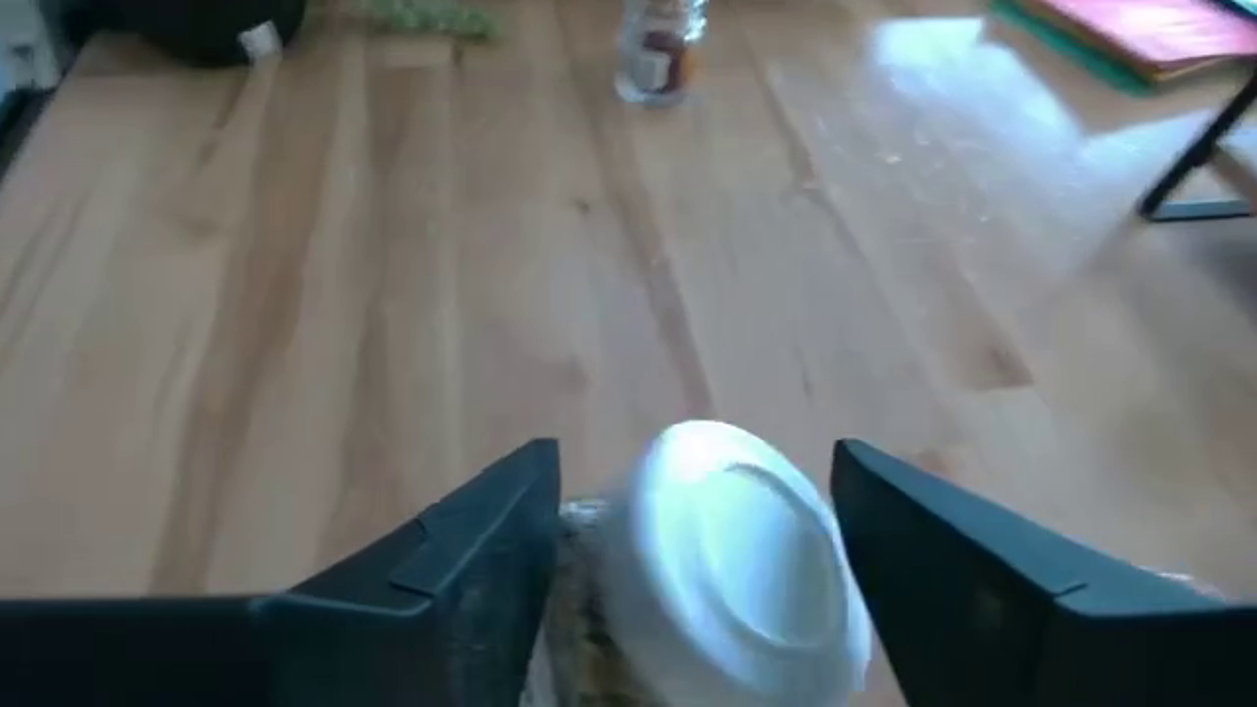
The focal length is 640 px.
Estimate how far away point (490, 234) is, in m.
0.274
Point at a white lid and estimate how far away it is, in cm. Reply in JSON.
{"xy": [735, 601], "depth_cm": 8.9}
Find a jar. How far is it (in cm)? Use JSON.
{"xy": [649, 65], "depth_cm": 32.5}
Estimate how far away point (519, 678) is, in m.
0.084
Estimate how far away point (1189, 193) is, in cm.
33.1
